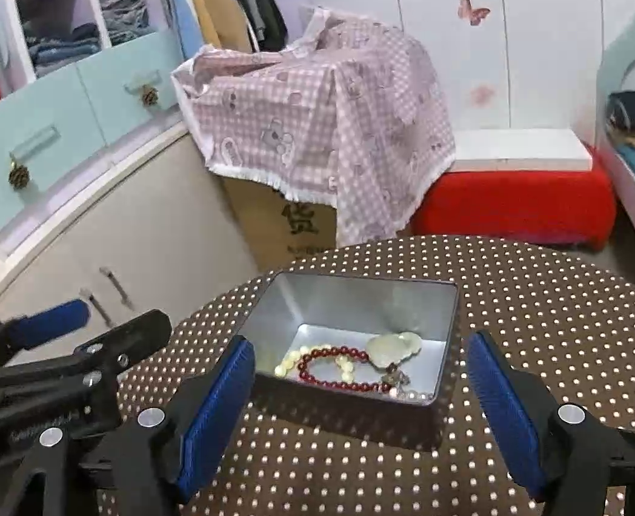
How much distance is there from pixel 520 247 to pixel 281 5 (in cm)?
139.3

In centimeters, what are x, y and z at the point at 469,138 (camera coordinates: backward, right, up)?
(-132.0, 58.5, 46.8)

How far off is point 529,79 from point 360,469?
1.496m

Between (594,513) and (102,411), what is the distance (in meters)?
0.136

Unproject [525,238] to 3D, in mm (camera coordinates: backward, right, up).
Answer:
(-1228, 759, 71)

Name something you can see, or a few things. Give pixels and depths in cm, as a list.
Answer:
- dotted tablecloth [576,332]: 24.2 cm
- pale jade pendant [394,347]: 27.7 cm

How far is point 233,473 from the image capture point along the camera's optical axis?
0.778 ft

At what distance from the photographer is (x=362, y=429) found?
0.222 m

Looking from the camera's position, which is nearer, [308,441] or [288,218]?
[308,441]

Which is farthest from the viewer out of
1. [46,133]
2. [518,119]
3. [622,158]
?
[518,119]

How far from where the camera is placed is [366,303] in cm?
28.6

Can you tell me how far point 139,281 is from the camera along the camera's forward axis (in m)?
0.828

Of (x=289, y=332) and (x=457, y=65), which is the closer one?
(x=289, y=332)

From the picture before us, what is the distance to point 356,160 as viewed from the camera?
2.593ft

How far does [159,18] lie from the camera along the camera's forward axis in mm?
919

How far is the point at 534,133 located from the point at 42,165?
1610 millimetres

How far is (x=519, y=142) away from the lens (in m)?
1.204

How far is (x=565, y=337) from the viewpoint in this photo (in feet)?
0.799
